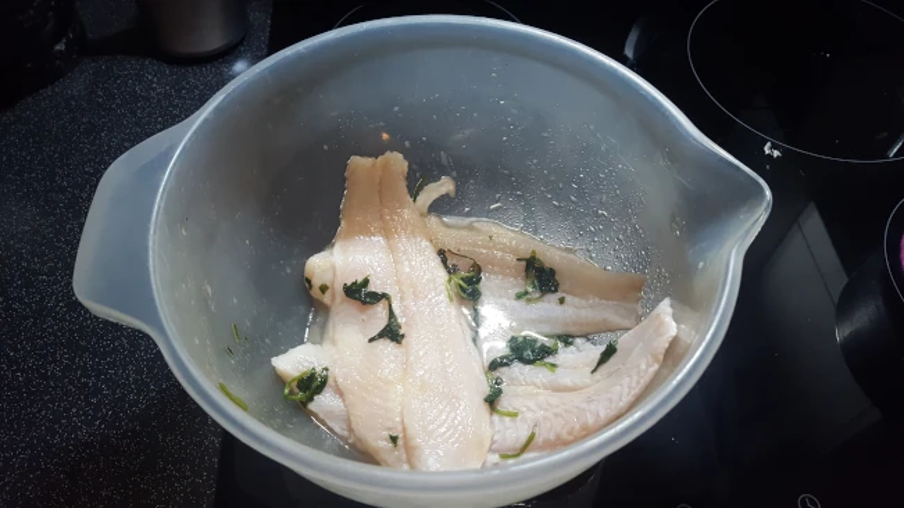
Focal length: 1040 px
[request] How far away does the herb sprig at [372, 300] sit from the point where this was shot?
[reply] The image puts the herb sprig at [372, 300] at a depth of 0.490 metres.
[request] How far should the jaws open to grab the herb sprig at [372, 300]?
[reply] The width of the herb sprig at [372, 300] is 0.023 metres.
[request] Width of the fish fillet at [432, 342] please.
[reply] The real width of the fish fillet at [432, 342] is roughly 0.063 metres.
